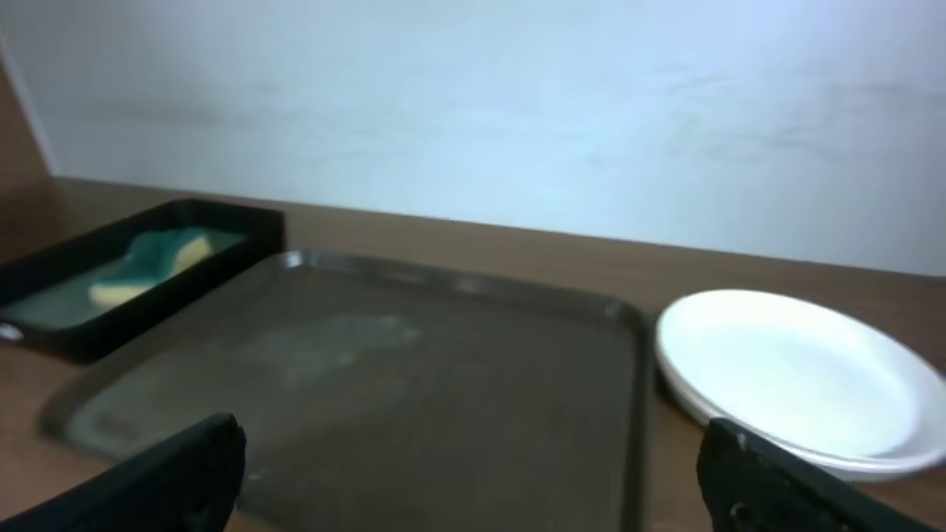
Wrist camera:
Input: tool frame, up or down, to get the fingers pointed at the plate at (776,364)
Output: down
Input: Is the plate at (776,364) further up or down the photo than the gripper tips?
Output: up
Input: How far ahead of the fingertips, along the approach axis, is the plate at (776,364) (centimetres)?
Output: 24.1
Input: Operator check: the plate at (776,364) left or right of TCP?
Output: right
